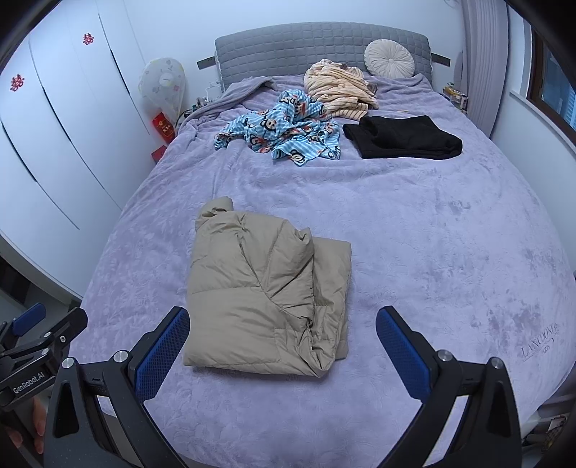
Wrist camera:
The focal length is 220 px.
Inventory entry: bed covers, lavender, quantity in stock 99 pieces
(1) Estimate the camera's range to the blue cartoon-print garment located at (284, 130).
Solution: about 66.5 cm
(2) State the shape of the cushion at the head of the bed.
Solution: Round
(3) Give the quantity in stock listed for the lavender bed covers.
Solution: 99 pieces
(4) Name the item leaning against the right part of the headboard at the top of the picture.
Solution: A cream cushion
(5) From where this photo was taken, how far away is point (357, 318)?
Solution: about 35.2 cm
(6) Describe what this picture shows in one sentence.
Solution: A robot gripper with blue fingers is over a bed in a bedroom, with several pieces of folded or crumpled fabric lying on the bed.
